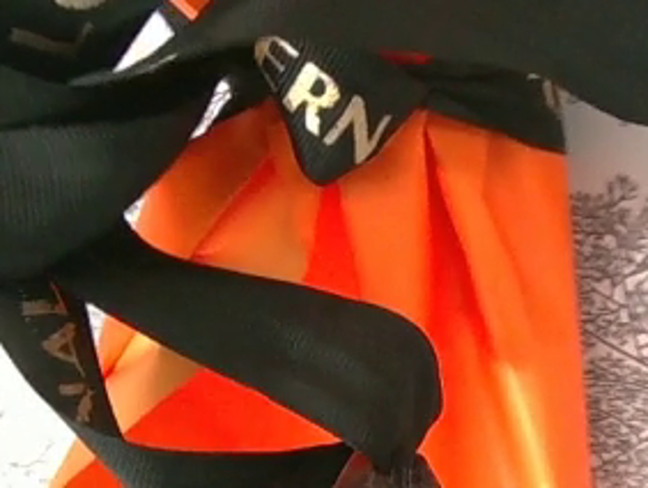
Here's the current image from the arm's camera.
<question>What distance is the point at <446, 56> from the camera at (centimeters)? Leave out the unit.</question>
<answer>15.4</answer>
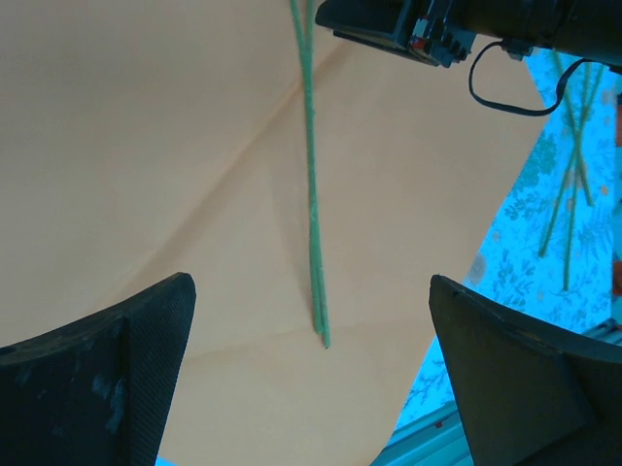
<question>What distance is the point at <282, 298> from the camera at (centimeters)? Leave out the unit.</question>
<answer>30.8</answer>
